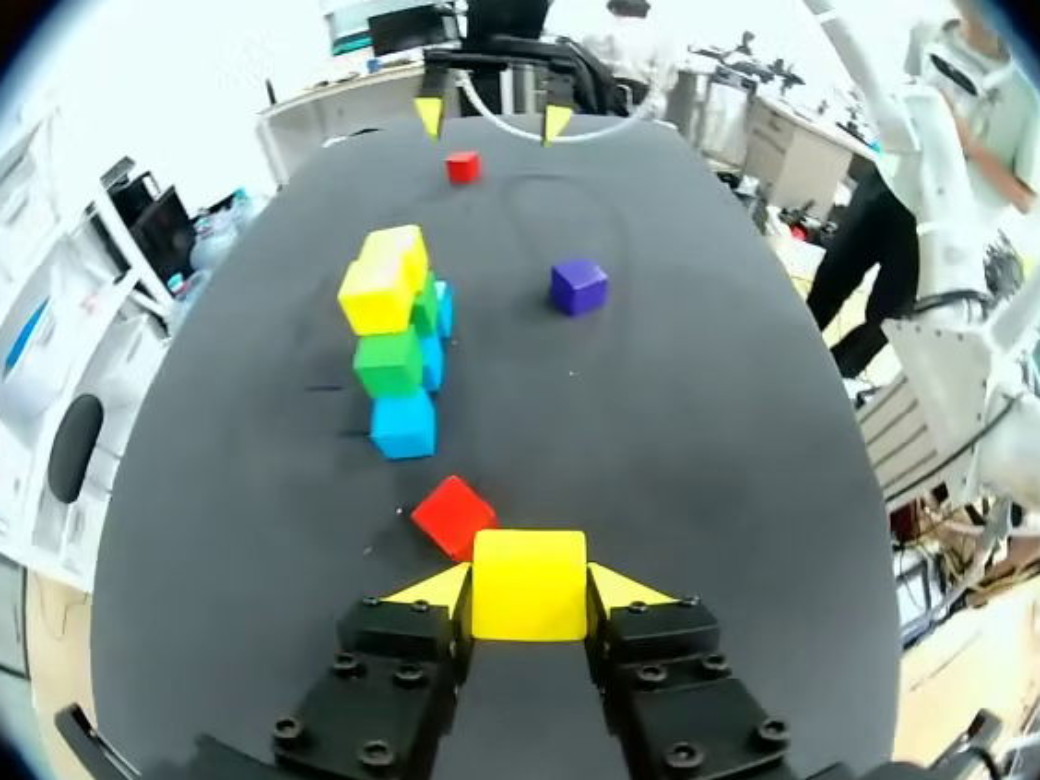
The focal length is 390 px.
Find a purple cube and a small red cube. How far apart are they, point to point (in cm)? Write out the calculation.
Purple cube: pixel (578, 283), depth ≈ 26.2 cm
Small red cube: pixel (450, 515), depth ≈ 18.4 cm
Offset in the image plane ≈ 16.2 cm
Depth offset = 26.2 - 18.4 = 7.8 cm
Distance = √(offset in the image plane² + depth offset²) = √(16.2² + 7.8²) = 18.0 cm
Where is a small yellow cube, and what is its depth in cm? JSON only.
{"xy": [402, 242], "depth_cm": 19.4}
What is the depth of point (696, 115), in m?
1.78
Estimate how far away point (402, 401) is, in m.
0.21
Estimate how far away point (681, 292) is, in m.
0.30
